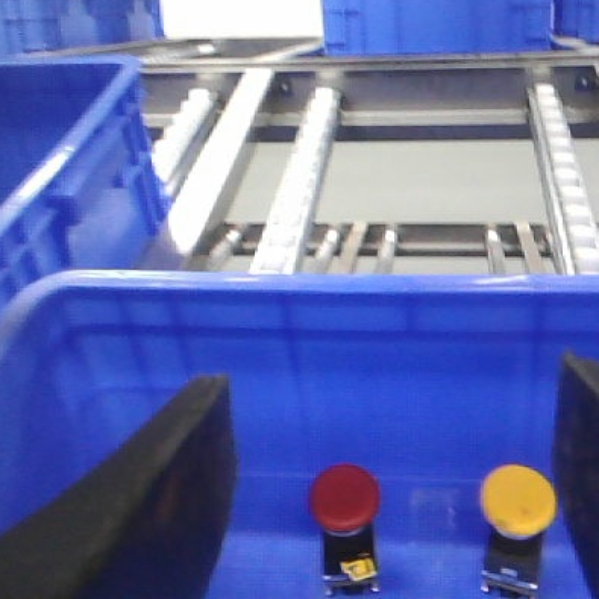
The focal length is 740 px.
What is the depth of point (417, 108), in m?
1.07
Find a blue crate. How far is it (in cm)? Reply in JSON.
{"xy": [420, 379], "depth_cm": 43.7}
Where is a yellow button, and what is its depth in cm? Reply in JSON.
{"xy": [519, 501], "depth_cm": 38.7}
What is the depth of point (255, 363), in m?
0.44
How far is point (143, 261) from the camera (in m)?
0.68
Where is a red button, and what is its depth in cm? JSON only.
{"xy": [343, 499], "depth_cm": 39.6}
